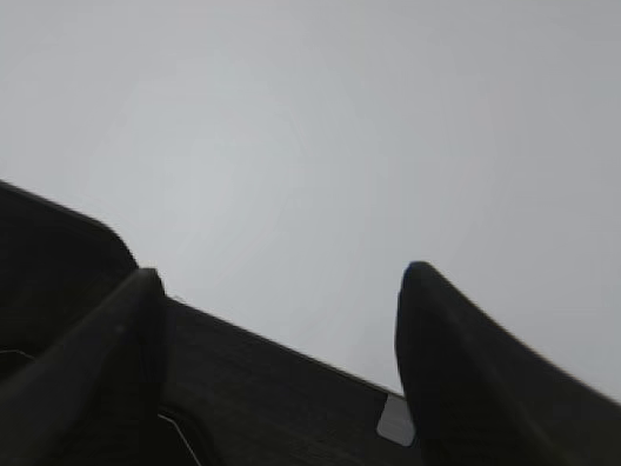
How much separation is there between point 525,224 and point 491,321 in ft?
0.845

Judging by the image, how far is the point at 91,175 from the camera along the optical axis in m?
0.336

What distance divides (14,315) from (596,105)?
0.969 metres

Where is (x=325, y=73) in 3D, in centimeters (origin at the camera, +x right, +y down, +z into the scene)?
(0.9, -10.2, 36.3)

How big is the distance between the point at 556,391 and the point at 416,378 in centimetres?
3.6

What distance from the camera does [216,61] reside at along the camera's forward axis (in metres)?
0.362

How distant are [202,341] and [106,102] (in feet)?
2.377

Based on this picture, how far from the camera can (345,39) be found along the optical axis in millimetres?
371

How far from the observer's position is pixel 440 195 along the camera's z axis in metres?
0.341

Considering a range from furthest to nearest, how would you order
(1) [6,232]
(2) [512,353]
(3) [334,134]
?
(1) [6,232]
(3) [334,134]
(2) [512,353]

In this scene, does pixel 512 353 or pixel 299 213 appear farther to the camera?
pixel 299 213

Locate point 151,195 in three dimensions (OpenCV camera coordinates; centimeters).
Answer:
(-9.3, -2.2, 33.4)

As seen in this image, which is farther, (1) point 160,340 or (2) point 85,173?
(2) point 85,173

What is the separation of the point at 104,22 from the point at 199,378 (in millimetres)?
745

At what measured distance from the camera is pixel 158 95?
353 millimetres

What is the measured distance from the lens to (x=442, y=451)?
10.0 centimetres

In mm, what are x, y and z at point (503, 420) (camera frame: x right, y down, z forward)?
(23, 23, 73)

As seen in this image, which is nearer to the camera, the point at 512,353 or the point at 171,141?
the point at 512,353

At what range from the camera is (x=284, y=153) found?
34.5cm

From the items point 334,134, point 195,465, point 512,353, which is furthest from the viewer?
point 195,465

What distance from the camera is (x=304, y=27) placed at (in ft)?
1.222

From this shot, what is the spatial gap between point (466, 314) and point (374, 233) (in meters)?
0.235

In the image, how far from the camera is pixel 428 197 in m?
0.340
